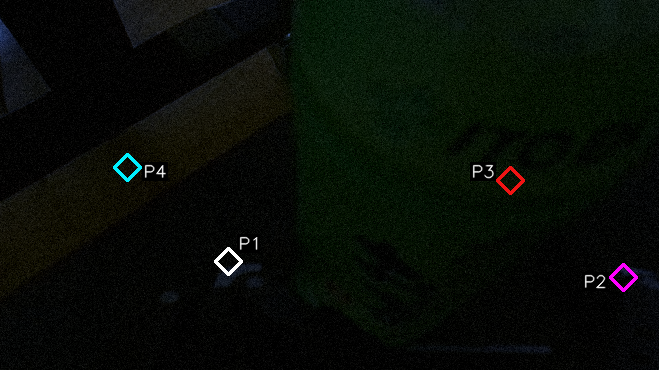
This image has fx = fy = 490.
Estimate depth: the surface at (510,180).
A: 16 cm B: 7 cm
B
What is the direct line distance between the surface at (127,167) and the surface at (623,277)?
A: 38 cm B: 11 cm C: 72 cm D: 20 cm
C
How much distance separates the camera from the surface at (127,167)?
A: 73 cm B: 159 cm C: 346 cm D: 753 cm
A
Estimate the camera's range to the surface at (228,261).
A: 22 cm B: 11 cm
A
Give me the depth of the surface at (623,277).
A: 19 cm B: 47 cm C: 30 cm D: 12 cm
D
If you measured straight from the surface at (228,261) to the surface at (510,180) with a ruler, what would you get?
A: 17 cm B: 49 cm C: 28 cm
A
